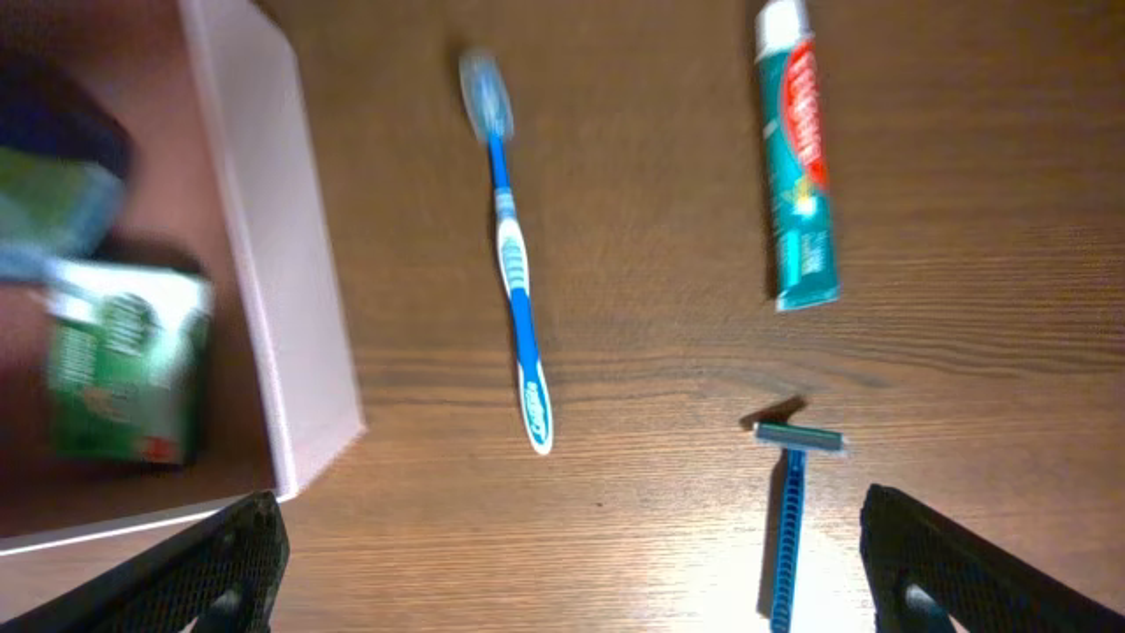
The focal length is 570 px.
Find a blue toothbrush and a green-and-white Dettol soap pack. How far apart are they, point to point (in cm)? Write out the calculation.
Blue toothbrush: pixel (482, 81), depth ~ 26.0 cm
Green-and-white Dettol soap pack: pixel (130, 310), depth ~ 24.8 cm
Difference in the image plane ~ 18.5 cm
Depth difference = 26.0 - 24.8 = 1.2 cm
Total distance = sqrt(difference in the image plane**2 + depth difference**2) = sqrt(18.5**2 + 1.2**2) = 18.5 cm
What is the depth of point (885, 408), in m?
0.302
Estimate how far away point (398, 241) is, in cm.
28.2
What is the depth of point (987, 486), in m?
0.308
